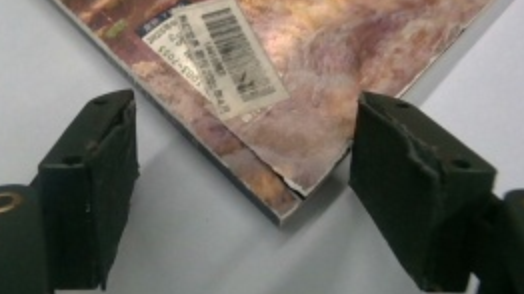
**For my lab report, what is the width of the barcode label?**
19 mm.

**Camera distance of the barcode label?**
123 mm.

